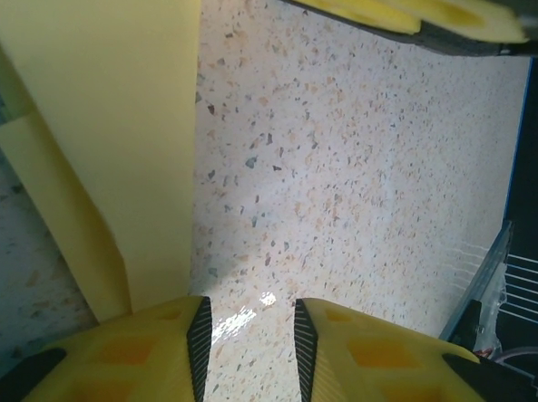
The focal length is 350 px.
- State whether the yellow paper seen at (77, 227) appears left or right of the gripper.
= left
